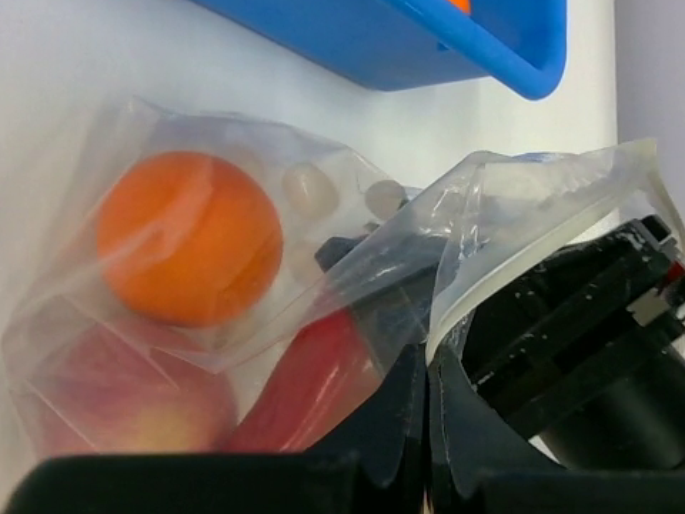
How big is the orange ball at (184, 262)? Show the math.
Real span: about 7.7 cm
Endpoints: (174, 324), (203, 153)
Span in pixels = sqrt((203 - 174)^2 + (324 - 153)^2) = 173 px
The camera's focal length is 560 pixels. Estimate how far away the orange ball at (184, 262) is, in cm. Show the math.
Depth = focal length * real span / span in pixels = 560 * 7.7 / 173 = 24.9 cm
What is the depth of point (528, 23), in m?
0.345
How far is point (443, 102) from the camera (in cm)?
45.2
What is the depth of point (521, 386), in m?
0.175
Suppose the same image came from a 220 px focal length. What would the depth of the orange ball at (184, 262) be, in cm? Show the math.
Depth = focal length * real span / span in pixels = 220 * 7.7 / 173 = 9.8 cm
